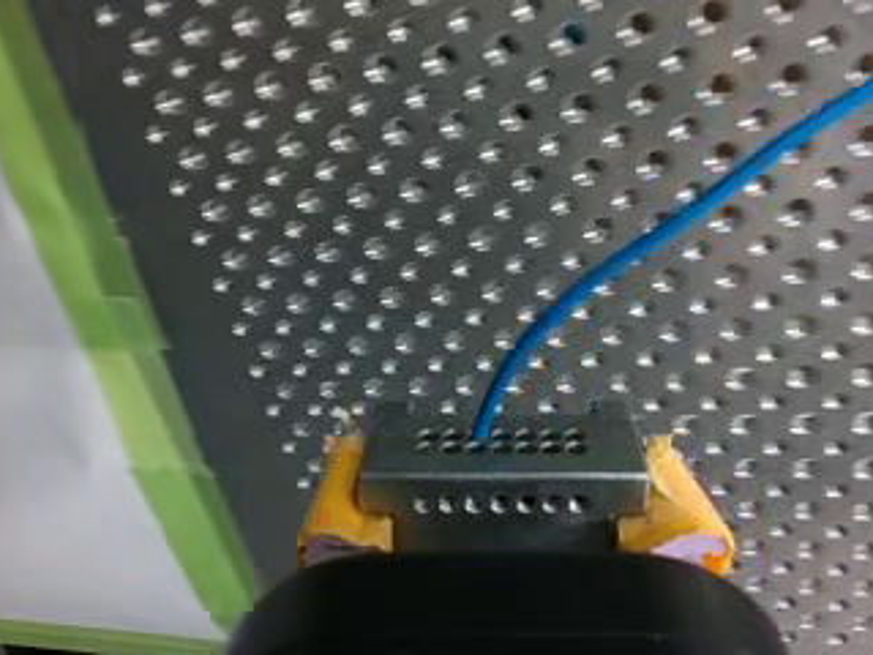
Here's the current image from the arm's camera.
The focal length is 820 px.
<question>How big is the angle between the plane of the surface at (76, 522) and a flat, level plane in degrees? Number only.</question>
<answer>3</answer>
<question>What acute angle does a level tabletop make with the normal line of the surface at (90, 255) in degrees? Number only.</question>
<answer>89</answer>
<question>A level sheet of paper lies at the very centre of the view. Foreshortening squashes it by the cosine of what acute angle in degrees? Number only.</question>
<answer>36</answer>
